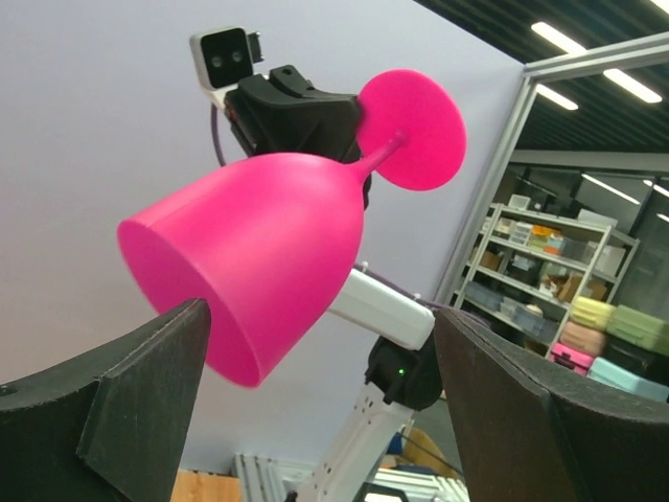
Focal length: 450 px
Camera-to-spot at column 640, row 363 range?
3.33m
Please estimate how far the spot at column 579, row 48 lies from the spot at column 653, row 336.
2.10m
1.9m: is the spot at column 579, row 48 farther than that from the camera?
yep
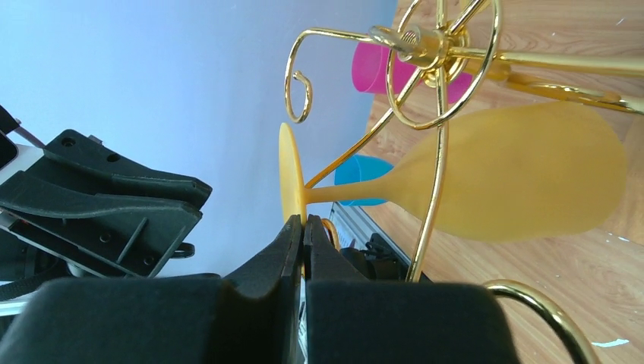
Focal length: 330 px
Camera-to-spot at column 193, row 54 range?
0.63m
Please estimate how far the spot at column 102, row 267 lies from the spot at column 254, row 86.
0.54m
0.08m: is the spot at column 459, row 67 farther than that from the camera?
yep
